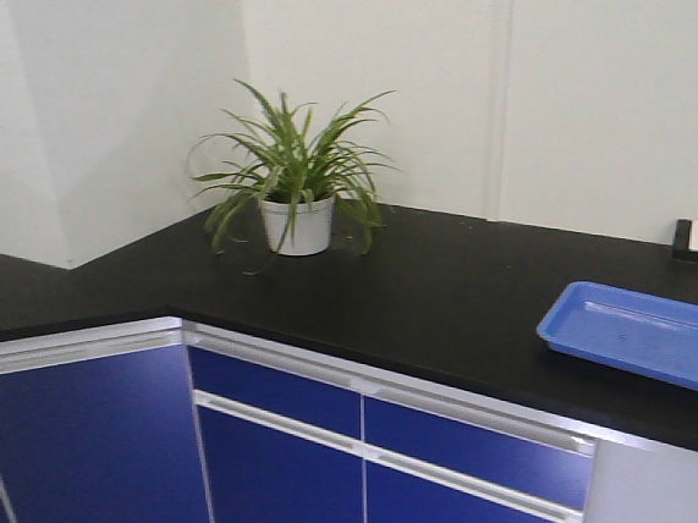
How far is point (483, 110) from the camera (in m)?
1.446
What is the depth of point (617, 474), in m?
1.297
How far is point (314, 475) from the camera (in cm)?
114.5
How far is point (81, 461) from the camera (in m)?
1.216
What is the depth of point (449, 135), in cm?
150.9
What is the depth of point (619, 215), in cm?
144.6
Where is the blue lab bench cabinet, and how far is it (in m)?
(124, 446), 1.250 m
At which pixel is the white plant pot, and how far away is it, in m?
(307, 224), 1.495 m
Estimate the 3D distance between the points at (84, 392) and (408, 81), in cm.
101.5
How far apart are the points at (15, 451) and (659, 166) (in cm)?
146.9
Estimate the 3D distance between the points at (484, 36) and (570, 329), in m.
0.742
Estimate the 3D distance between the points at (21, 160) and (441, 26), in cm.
94.8
